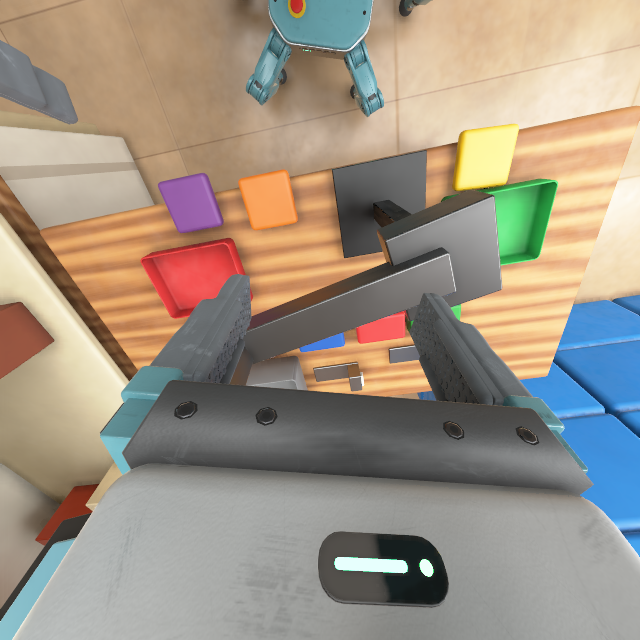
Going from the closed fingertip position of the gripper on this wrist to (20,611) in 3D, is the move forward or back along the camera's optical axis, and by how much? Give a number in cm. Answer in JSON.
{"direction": "back", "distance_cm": 2.8}

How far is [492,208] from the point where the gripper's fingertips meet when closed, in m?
0.165

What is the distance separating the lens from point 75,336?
693mm

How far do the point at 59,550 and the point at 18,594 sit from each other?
23 millimetres

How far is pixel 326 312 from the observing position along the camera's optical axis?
0.809 ft

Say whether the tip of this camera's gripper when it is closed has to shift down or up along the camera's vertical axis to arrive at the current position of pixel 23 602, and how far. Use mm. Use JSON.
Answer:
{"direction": "down", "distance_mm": 144}

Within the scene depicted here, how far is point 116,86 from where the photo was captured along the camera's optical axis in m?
1.004

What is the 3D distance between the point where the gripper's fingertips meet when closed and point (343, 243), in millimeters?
398

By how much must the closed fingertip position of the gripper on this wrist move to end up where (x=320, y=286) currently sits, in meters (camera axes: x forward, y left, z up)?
(0.434, 0.007, 0.066)

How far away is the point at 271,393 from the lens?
2.57 inches

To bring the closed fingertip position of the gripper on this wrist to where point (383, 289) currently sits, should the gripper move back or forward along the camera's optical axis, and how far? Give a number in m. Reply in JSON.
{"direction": "forward", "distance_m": 0.081}

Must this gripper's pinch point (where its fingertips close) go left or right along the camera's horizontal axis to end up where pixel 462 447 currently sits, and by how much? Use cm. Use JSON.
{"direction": "right", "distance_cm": 2.3}

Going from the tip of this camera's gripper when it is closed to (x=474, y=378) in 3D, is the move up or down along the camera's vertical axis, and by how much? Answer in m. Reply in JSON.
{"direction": "down", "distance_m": 0.029}

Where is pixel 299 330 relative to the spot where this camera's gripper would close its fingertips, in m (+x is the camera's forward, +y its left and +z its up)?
(0.104, 0.028, -0.018)

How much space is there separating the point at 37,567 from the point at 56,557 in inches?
0.46

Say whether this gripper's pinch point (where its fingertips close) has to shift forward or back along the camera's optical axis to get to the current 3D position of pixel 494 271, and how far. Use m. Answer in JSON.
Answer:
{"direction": "forward", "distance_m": 0.089}

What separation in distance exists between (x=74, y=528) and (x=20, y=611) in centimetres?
3.6

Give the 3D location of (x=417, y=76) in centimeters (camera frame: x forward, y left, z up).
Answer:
(99.1, -36.3, 90.5)

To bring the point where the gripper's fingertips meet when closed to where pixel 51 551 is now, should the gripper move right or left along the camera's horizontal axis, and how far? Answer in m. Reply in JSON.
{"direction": "left", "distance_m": 0.156}

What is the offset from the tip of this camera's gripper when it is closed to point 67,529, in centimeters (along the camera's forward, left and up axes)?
(0.8, 16.0, -13.4)
